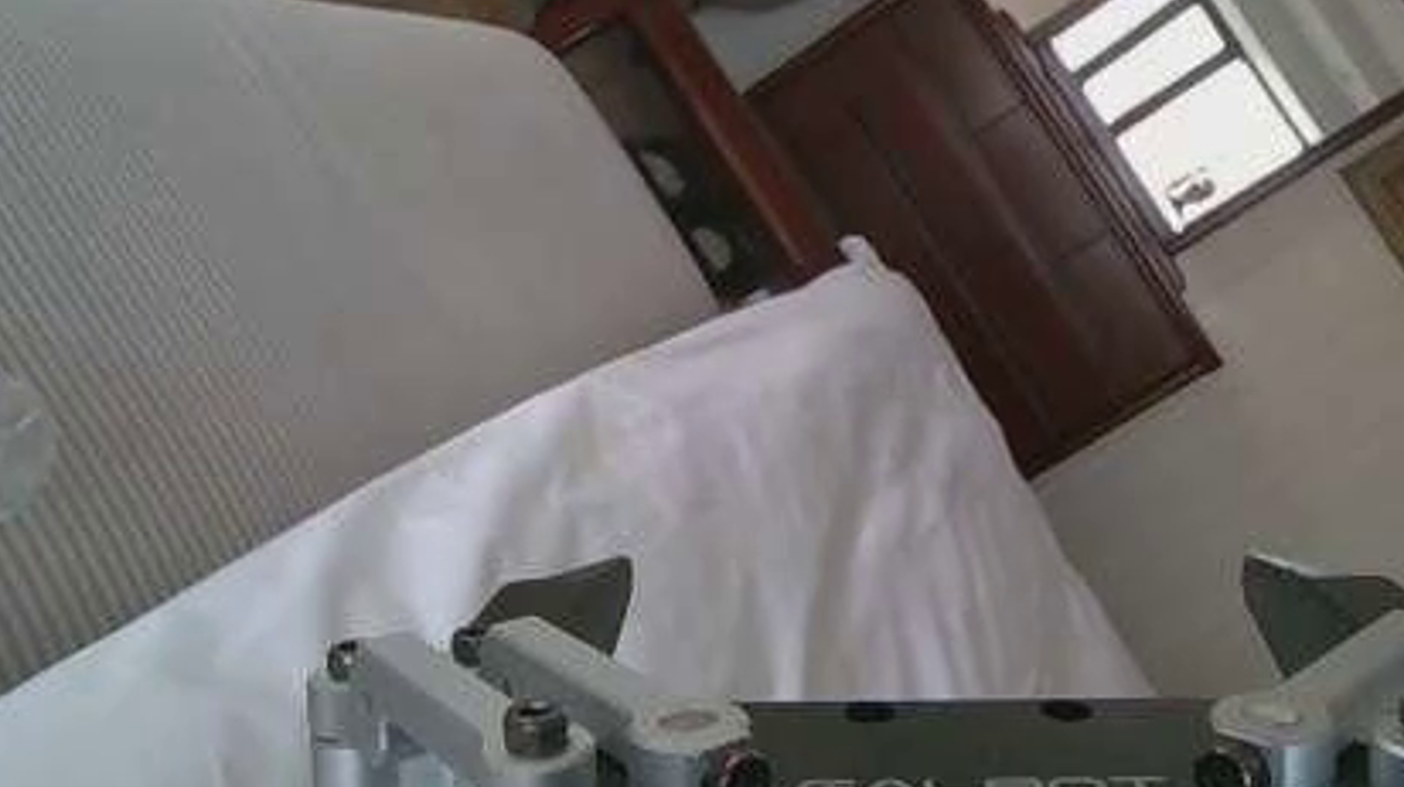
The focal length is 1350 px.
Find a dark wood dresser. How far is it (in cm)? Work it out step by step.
Position in the image: (942, 148)
Edge pixels: (853, 23), (1126, 413)
Size in pixels = √((1126 − 853)² + (413 − 23)²) = 476 px
Actual size ≈ 112.4 cm
Distance = focal length × actual size / size in pixels = 1350 × 112.4 / 476 = 318.8 cm
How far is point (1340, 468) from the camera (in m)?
3.53
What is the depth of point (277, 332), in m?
0.85
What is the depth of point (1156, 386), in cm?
314.5
